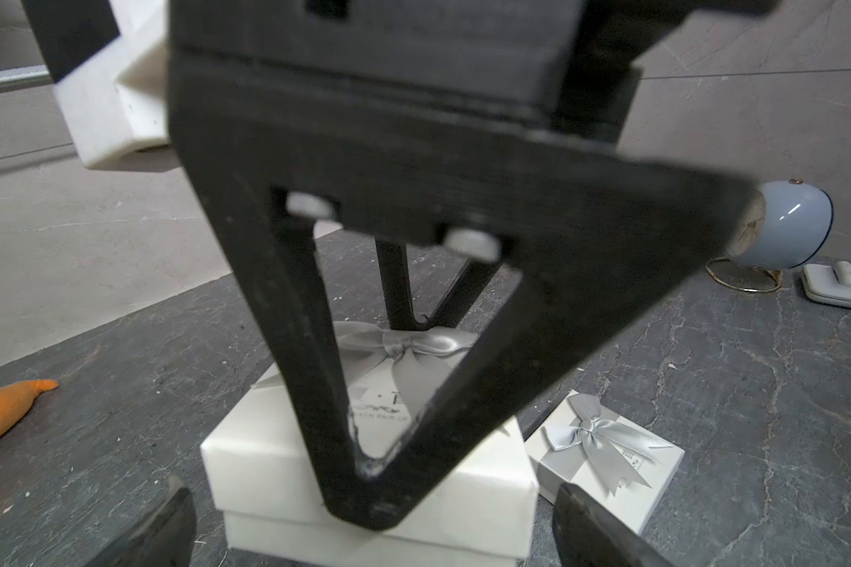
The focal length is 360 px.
To get the grey bow at (x=596, y=428) out of the picture by the shortest sideways route, do I slide it left or right?
right
Splitting the image down the middle, would the right piece hold more or less of the grey bow at (x=596, y=428) than the left piece?
more
